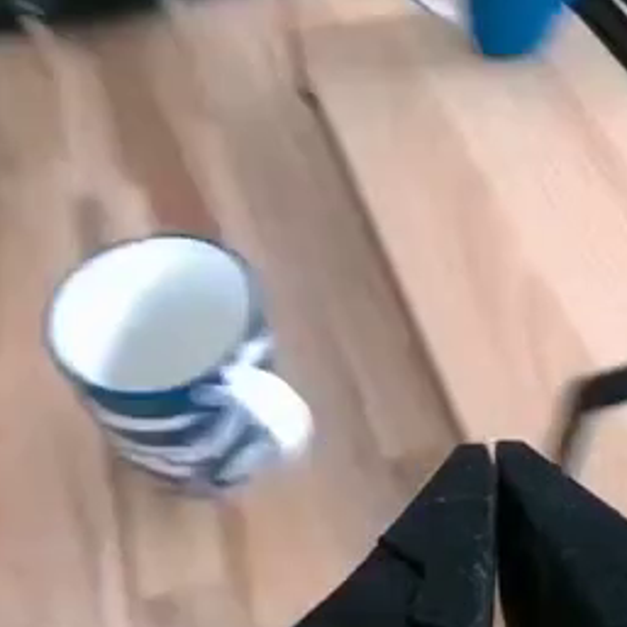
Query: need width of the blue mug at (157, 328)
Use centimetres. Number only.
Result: 7.4
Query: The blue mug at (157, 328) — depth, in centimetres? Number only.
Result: 34.1
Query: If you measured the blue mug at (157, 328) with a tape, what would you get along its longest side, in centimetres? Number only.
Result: 11.7
